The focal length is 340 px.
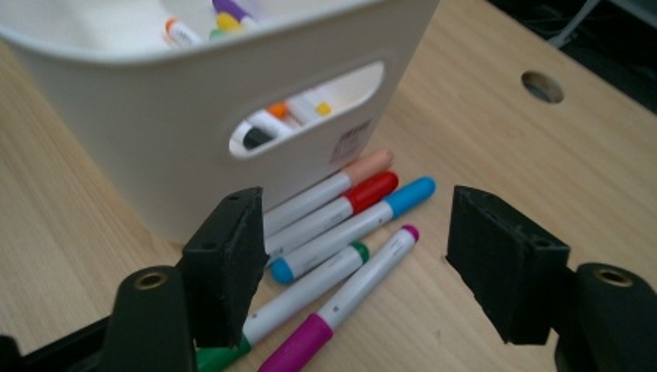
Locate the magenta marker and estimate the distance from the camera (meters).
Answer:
(341, 304), 0.189 meters

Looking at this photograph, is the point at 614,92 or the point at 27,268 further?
the point at 614,92

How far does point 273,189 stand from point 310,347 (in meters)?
0.087

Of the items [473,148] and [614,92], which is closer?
[473,148]

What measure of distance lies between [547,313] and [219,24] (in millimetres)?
305

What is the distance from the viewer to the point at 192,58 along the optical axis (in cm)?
8.6

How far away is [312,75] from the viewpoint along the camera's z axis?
0.124 metres

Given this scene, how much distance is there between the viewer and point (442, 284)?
22.5 centimetres

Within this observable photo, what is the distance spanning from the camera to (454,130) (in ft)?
0.980

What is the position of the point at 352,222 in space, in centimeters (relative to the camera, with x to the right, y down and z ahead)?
(1.6, 2.4, 21.7)

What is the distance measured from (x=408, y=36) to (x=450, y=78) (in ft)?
0.681

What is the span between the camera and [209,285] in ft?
0.224

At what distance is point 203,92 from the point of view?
0.322ft

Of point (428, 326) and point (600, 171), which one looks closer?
point (428, 326)

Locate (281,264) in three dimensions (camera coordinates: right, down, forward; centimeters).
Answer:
(-2.7, 4.6, 19.7)

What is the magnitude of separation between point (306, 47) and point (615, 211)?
0.318 metres

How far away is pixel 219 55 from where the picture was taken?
90 millimetres

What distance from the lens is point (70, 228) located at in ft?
0.652
